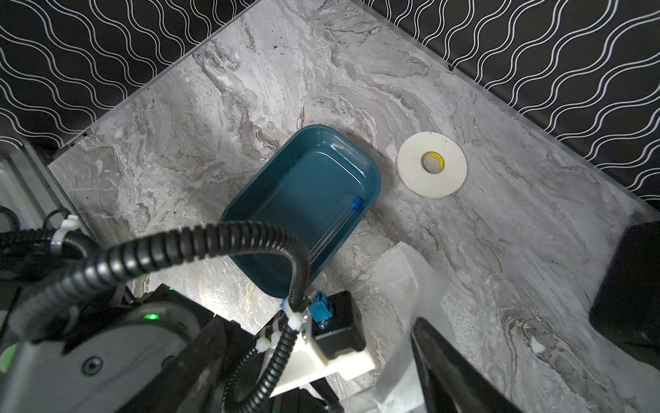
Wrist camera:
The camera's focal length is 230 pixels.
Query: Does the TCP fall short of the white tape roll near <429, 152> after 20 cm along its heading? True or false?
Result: true
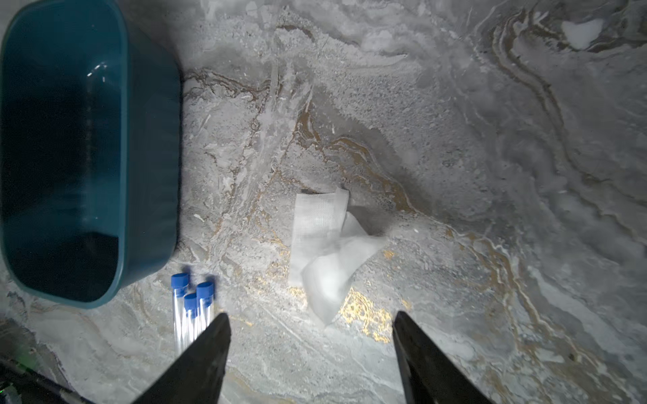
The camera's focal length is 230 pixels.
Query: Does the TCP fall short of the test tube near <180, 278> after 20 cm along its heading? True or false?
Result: false
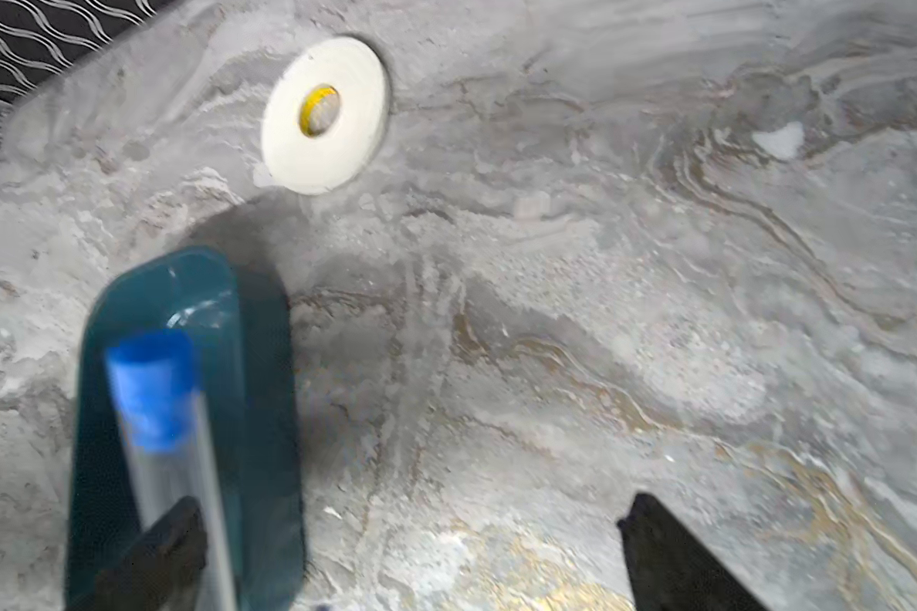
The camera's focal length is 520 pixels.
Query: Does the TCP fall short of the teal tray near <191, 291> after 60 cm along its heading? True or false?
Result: false
